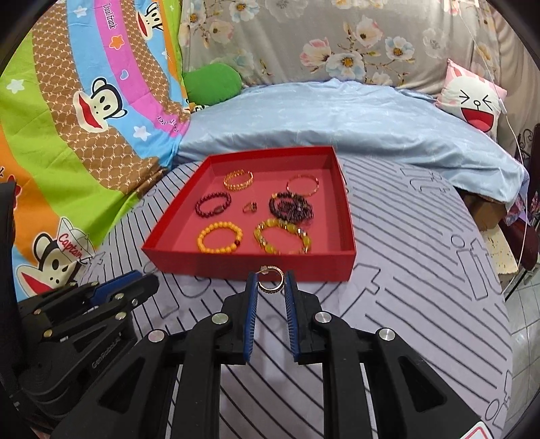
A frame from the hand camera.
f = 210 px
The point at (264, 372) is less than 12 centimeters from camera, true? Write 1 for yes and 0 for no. 0
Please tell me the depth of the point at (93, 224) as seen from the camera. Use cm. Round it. 34 centimeters
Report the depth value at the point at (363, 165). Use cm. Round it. 37 centimeters
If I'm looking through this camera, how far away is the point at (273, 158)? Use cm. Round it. 38 centimeters
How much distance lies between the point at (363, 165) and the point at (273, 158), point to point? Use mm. 177 millimeters
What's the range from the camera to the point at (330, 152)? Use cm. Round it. 35 centimeters
